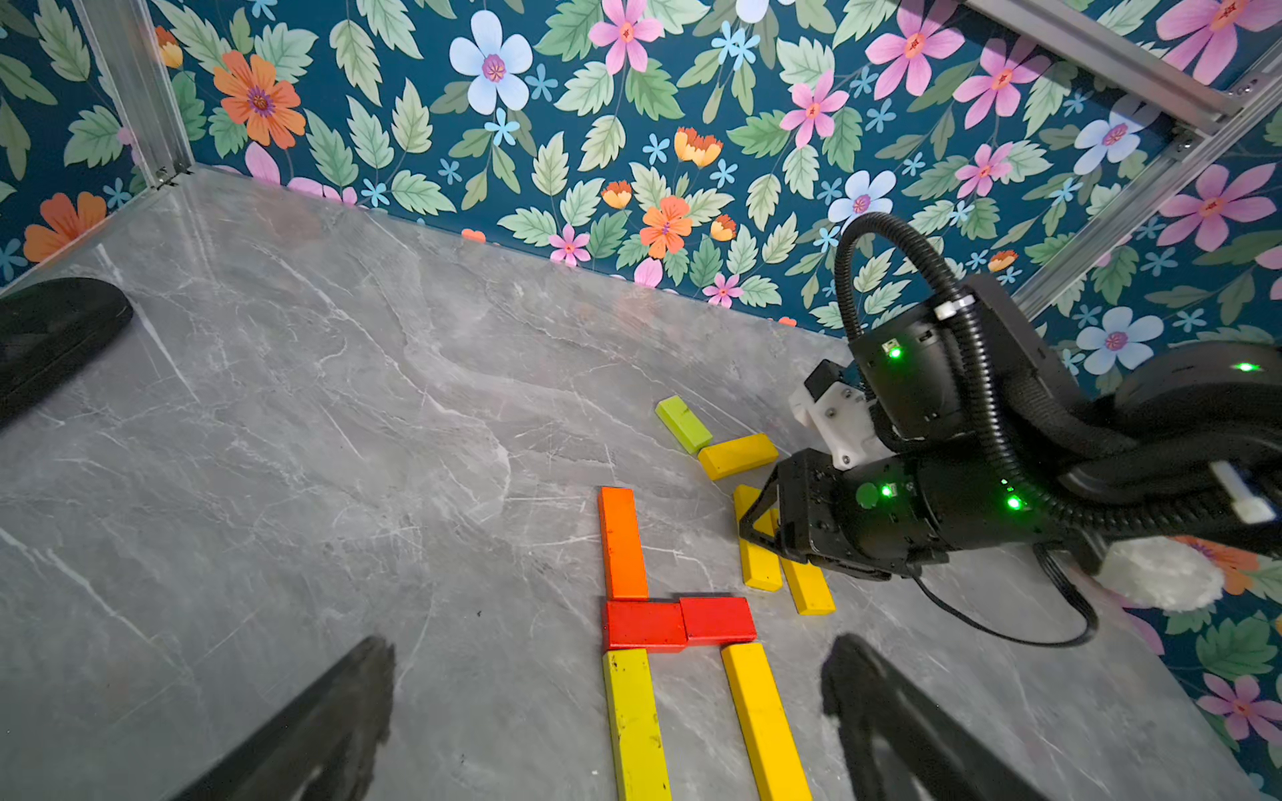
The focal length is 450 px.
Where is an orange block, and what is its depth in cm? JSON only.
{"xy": [621, 535], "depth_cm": 36.2}
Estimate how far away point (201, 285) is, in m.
0.40
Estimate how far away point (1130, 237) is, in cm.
61.5
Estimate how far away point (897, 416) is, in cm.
23.2
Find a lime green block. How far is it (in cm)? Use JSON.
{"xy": [674, 412], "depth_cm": 47.4}
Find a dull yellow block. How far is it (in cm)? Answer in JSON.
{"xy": [741, 454], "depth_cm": 46.4}
